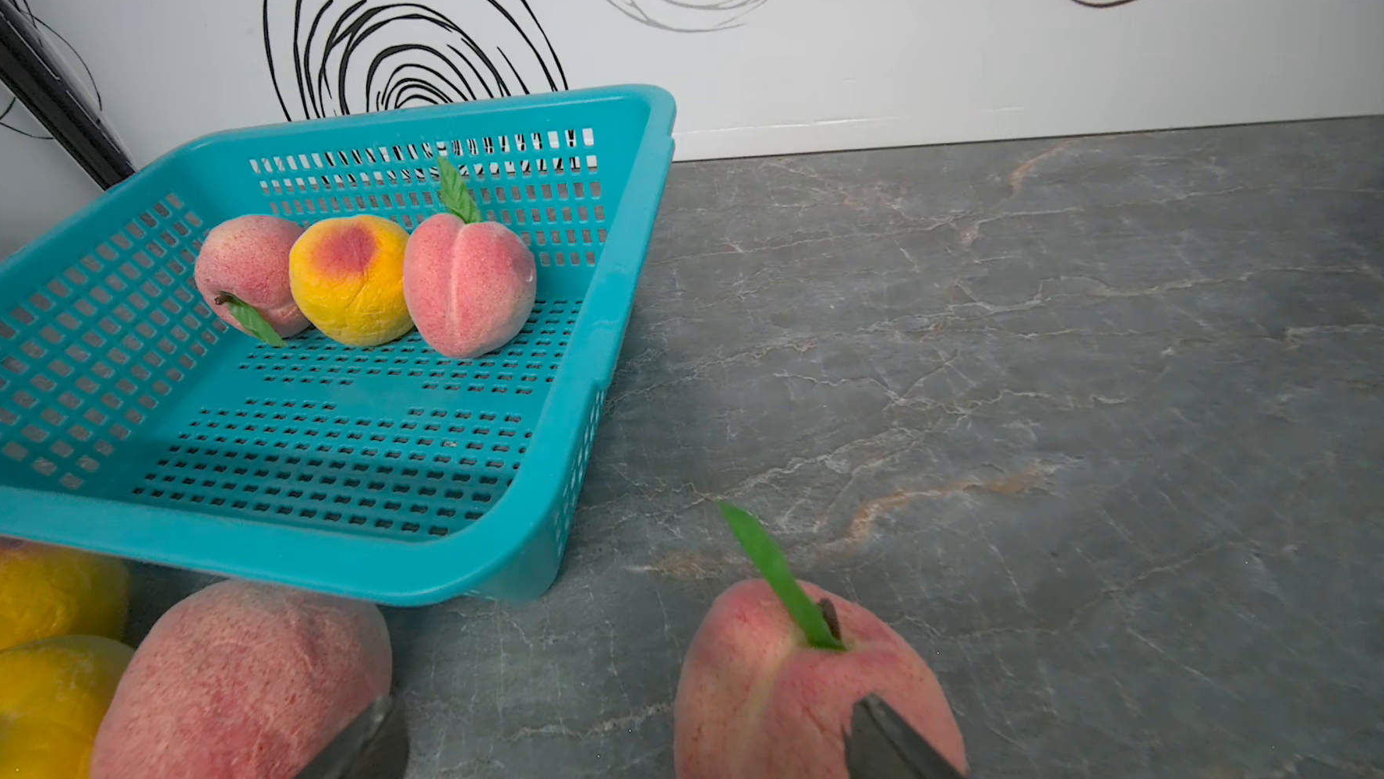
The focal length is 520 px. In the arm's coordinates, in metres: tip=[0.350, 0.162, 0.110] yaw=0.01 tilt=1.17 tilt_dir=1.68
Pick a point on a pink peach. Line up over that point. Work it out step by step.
Pink peach: at (469, 265)
Where the gripper would land: (678, 724)
Offset right in the image ≈ -0.098 m
Offset up in the image ≈ 0.192 m
Image right, in the arm's axes = (cos(yaw), sin(yaw)) = (cos(0.01), sin(0.01)) = (1.000, 0.010)
Image up, in the arm's axes = (-sin(yaw), cos(yaw)) = (-0.010, 1.000)
Move = offset right × image right + offset up × image up = -0.098 × (1.000, 0.010) + 0.192 × (-0.010, 1.000) = (-0.100, 0.191) m
Target = tip + move = (0.350, 0.162) + (-0.100, 0.191) = (0.250, 0.353) m
Distance to move = √((-0.100)² + 0.191²) = 0.216 m
Lined up already (within 0.02 m)? 0.216 ≥ 0.02, so no
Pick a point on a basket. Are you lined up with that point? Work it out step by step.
Basket: at (106, 424)
Where the gripper would land: (678, 724)
Offset right in the image ≈ -0.329 m
Offset up in the image ≈ 0.146 m
Image right, in the arm's axes = (cos(yaw), sin(yaw)) = (cos(0.01), sin(0.01)) = (1.000, 0.010)
Image up, in the arm's axes = (-sin(yaw), cos(yaw)) = (-0.010, 1.000)
Move = offset right × image right + offset up × image up = -0.329 × (1.000, 0.010) + 0.146 × (-0.010, 1.000) = (-0.330, 0.143) m
Target = tip + move = (0.350, 0.162) + (-0.330, 0.143) = (0.020, 0.305) m
Distance to move = √((-0.330)² + 0.143²) = 0.360 m
Lined up (within 0.02 m)? 0.360 ≥ 0.02, so no
